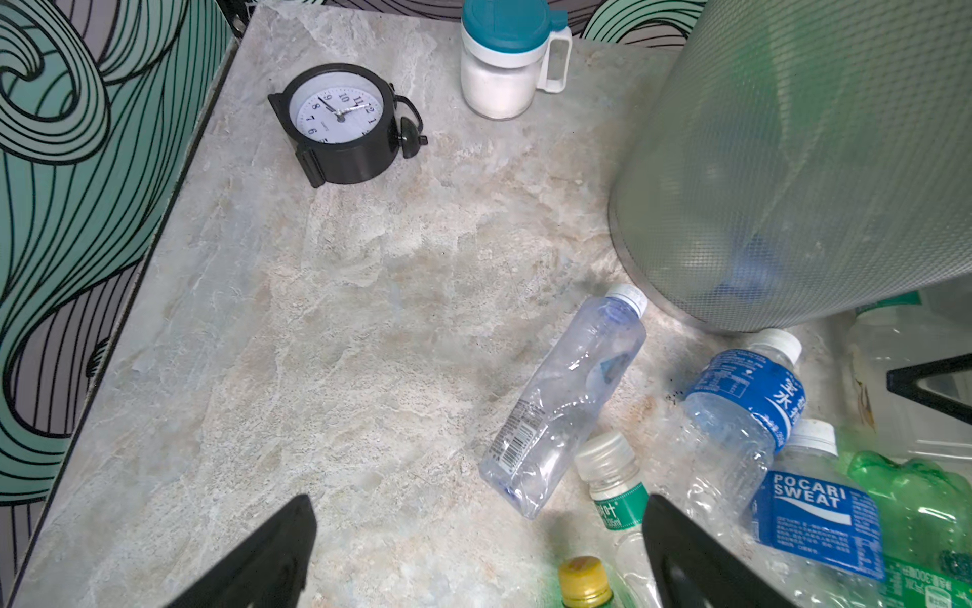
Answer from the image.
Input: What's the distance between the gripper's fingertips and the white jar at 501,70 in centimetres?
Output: 36 centimeters.
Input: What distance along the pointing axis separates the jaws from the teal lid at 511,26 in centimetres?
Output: 32 centimeters.
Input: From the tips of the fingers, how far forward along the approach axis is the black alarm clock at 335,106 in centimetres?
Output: 32 centimeters.
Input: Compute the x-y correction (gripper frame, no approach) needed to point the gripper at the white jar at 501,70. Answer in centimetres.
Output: 3 centimeters right; 13 centimeters up.
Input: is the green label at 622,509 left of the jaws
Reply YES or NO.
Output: NO.
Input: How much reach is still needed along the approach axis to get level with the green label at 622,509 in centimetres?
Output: 8 centimeters.
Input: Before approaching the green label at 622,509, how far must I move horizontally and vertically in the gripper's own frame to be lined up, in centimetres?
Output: 10 centimeters right; 12 centimeters down.
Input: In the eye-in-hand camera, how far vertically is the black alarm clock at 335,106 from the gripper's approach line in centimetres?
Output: 11 centimeters up.
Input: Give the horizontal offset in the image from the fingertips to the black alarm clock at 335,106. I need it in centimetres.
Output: 13 centimeters left.
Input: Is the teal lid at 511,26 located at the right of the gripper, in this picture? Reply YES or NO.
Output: YES.
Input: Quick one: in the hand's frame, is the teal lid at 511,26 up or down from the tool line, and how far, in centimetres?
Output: 17 centimeters up.
